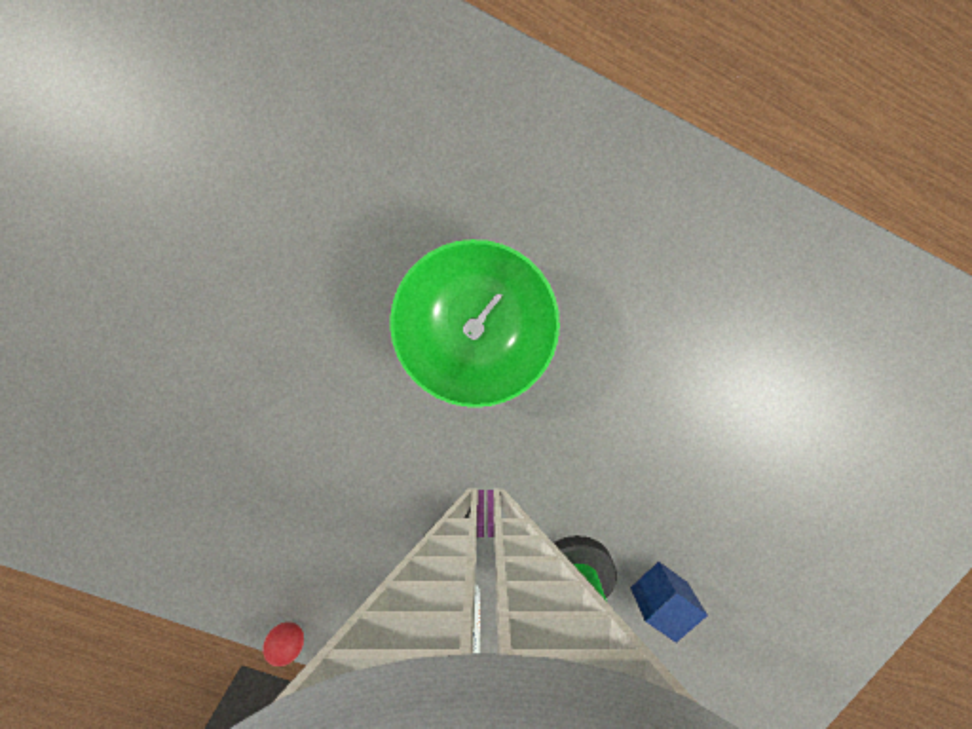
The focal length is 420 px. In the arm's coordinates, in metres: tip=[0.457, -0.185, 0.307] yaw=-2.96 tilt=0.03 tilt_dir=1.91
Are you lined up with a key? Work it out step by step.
Key: at (479, 319)
Going straight down, the gripper lands at: (484, 329)
Offset right in the image ≈ -0.004 m
Offset up in the image ≈ 0.010 m
Image right, in the arm's axes = (cos(yaw), sin(yaw)) = (cos(-2.96), sin(-2.96)) = (-0.984, -0.181)
Image up, in the arm's axes = (-sin(yaw), cos(yaw)) = (0.181, -0.984)
Move = offset right × image right + offset up × image up = -0.004 × (-0.984, -0.181) + 0.010 × (0.181, -0.984) = (0.006, -0.009) m
New position = tip + move = (0.457, -0.185) + (0.006, -0.009) = (0.463, -0.194) m
Length of the move = √(0.006² + (-0.009)²) = 0.011 m
Lined up (within 0.02 m)? 0.011 < 0.02, so yes
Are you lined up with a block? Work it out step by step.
Block: at (667, 602)
Going straight down, the gripper lands at: (484, 329)
Offset right in the image ≈ 0.197 m
Offset up in the image ≈ -0.291 m
Image right, in the arm's axes = (cos(yaw), sin(yaw)) = (cos(-2.96), sin(-2.96)) = (-0.984, -0.181)
Image up, in the arm's axes = (-sin(yaw), cos(yaw)) = (0.181, -0.984)
Move = offset right × image right + offset up × image up = 0.197 × (-0.984, -0.181) + (-0.291) × (0.181, -0.984) = (-0.247, 0.251) m
New position = tip + move = (0.457, -0.185) + (-0.247, 0.251) = (0.210, 0.066) m
Length of the move = √((-0.247)² + 0.251²) = 0.352 m
Lined up (within 0.02 m)? 0.352 ≥ 0.02, so no
